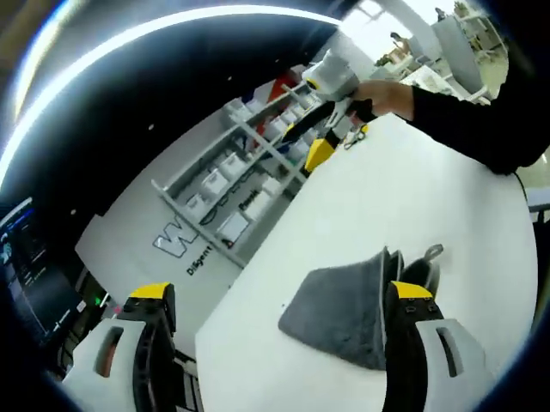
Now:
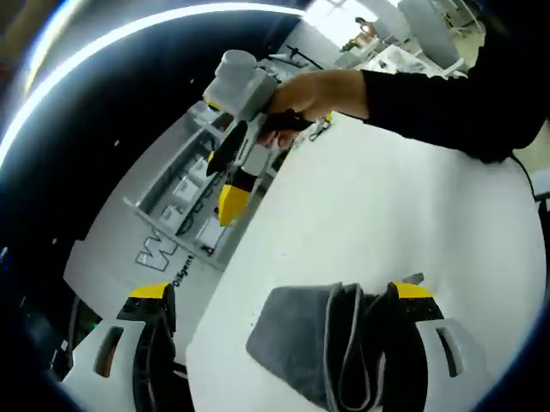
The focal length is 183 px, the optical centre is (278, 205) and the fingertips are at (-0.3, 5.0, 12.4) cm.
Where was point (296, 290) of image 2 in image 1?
[337, 269]
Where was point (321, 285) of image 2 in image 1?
[364, 260]
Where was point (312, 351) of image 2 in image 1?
[354, 317]
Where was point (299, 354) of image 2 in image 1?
[339, 322]
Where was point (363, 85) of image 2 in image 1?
[412, 98]
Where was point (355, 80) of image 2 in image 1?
[407, 92]
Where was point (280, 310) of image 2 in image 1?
[319, 287]
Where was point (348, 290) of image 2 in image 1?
[392, 257]
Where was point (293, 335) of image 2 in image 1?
[333, 307]
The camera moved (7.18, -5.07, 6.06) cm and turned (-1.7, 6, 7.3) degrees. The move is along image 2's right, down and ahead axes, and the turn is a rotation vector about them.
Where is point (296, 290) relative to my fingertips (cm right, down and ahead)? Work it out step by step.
In image 1: (337, 269)
Lens distortion: too large to triangulate
Estimated depth ≈ 33.6 cm
Right of the camera ≈ 3.7 cm
Down from the camera ≈ 16.9 cm
Offset = (right, down, depth) - fingertips = (3.7, 16.9, 33.6) - (-0.3, 5.0, 12.4) = (4.0, 11.9, 21.2) cm
Between the fingers? no
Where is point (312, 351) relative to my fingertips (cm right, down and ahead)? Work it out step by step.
In image 1: (354, 317)
Lens distortion: too large to triangulate
Estimated depth ≈ 20.0 cm
Right of the camera ≈ 5.0 cm
Down from the camera ≈ 21.3 cm
Offset = (right, down, depth) - fingertips = (5.0, 21.3, 20.0) - (-0.3, 5.0, 12.4) = (5.3, 16.3, 7.6) cm
Between the fingers? no
